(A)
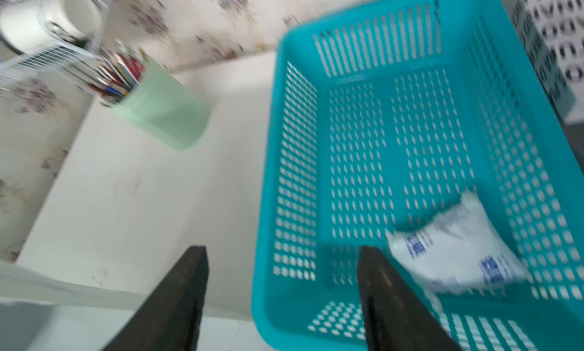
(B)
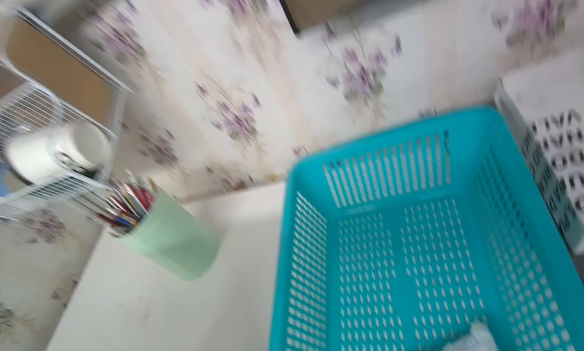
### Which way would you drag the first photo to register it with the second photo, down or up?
down

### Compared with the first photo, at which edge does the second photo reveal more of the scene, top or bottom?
top

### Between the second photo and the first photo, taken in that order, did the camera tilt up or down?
down

